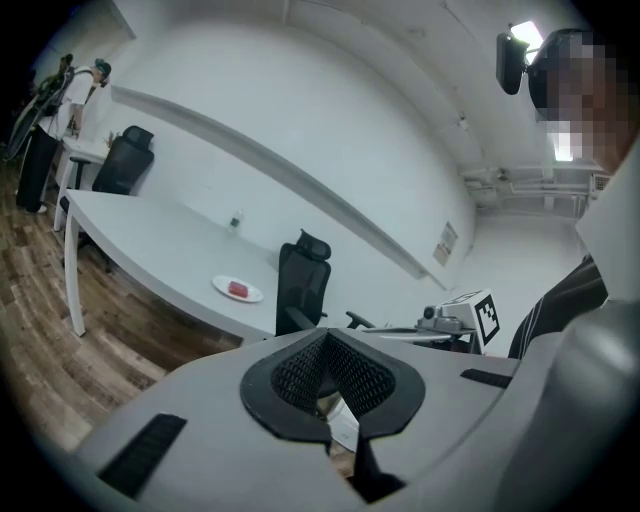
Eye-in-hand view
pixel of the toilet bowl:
Toilet bowl not visible
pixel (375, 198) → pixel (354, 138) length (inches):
22
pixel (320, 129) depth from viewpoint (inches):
40
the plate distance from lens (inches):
19
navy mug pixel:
Navy mug not visible
